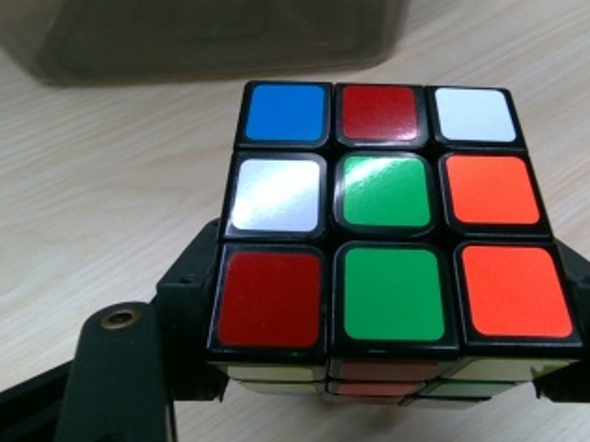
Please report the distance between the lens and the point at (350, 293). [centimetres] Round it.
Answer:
6 cm
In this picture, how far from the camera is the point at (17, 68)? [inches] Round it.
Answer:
9 in
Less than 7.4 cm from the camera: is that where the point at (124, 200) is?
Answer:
No
